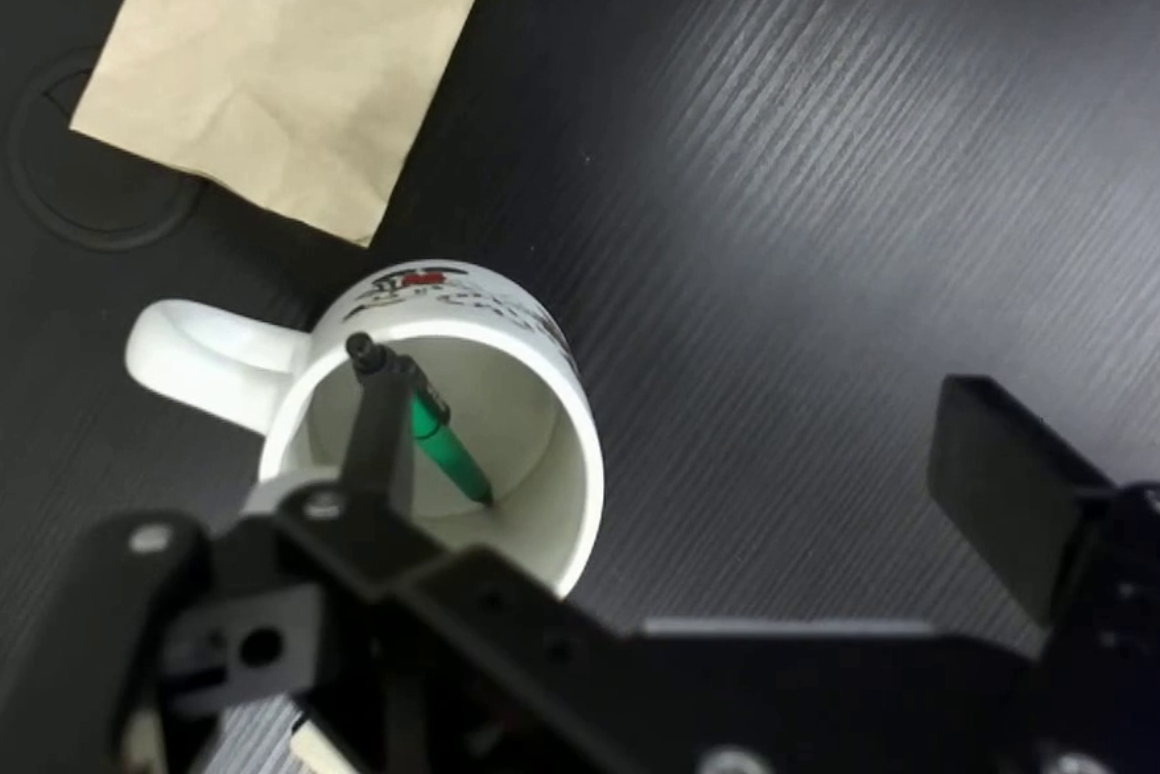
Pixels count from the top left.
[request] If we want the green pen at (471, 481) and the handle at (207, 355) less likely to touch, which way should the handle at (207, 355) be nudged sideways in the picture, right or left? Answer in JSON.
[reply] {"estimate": "left"}
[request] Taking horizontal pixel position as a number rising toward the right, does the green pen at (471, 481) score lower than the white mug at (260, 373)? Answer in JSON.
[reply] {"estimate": "no"}
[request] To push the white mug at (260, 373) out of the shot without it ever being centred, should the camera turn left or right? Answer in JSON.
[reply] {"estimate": "right"}
